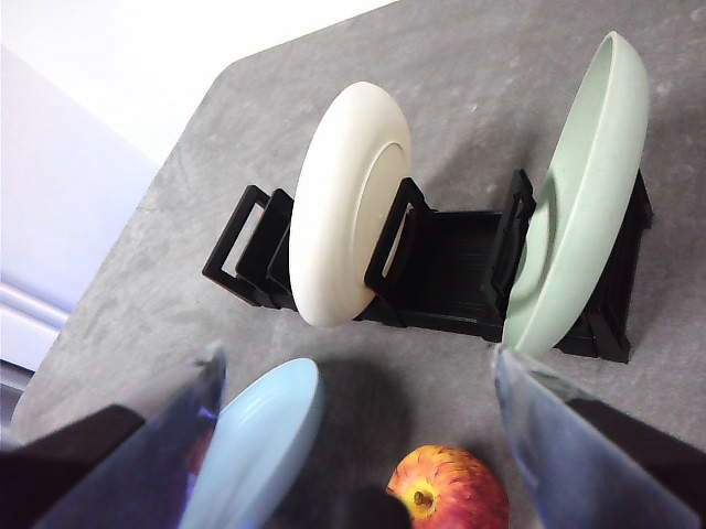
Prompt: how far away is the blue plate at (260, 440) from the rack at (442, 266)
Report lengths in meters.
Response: 0.210 metres.

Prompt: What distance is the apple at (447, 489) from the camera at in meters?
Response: 0.287 metres.

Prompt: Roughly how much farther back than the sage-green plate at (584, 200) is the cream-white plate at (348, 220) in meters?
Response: 0.122 metres.

